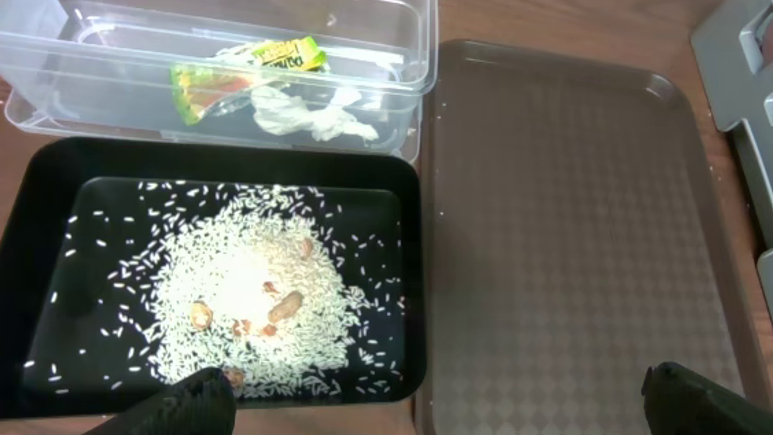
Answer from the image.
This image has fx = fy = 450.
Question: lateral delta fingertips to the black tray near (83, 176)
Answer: The side offset from the fingertips to the black tray near (83, 176) works out to 270 mm to the left.

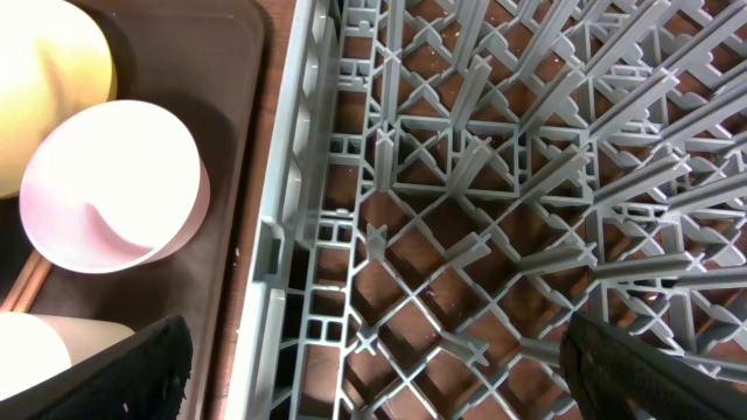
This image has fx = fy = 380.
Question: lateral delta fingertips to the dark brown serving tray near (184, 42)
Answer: The side offset from the fingertips to the dark brown serving tray near (184, 42) works out to 164 mm to the left.

